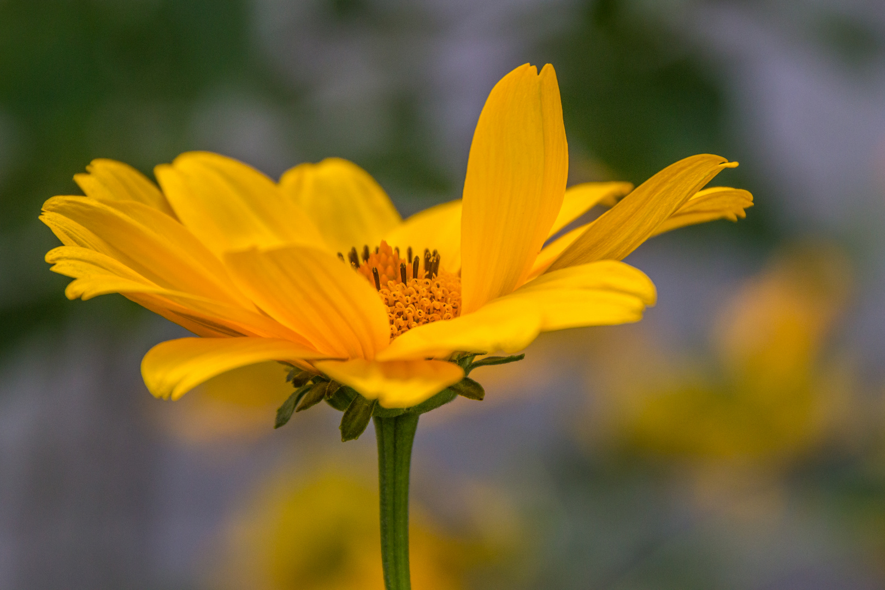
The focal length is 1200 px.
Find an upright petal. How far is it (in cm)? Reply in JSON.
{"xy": [512, 184], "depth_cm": 10.9}
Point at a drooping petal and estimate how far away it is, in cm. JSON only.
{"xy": [166, 299], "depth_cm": 11.1}
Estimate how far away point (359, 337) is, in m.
0.110
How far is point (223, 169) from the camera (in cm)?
14.5
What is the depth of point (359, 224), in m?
0.161
